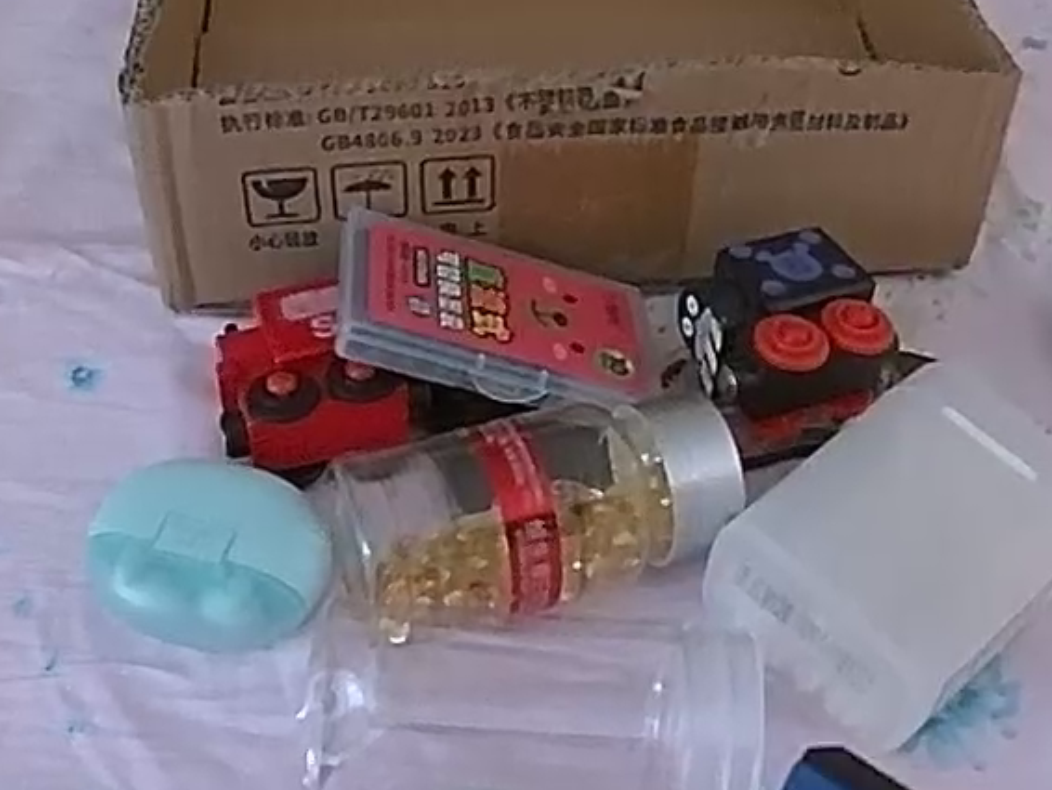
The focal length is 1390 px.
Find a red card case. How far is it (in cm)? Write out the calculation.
Position in the image: (497, 307)
Edges: (338, 278), (660, 373)
Apparent size = √((660 − 338)² + (373 − 278)²) = 336 px
Actual size ≈ 9.0 cm
Distance from the camera = focal length × actual size / apparent size = 1390 × 9.0 / 336 = 37.2 cm
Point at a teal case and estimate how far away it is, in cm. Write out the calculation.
Position in the image: (209, 567)
Edges: (209, 461), (209, 651)
Apparent size = 651 − 461 = 190 px
Actual size ≈ 4.8 cm
Distance from the camera = focal length × actual size / apparent size = 1390 × 4.8 / 190 = 35.1 cm
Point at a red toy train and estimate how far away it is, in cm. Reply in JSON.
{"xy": [320, 381], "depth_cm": 35.3}
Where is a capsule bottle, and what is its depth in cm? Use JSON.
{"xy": [515, 521], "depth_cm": 30.1}
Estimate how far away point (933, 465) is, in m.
0.306
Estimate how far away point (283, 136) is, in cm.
36.1
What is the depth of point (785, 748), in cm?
30.1
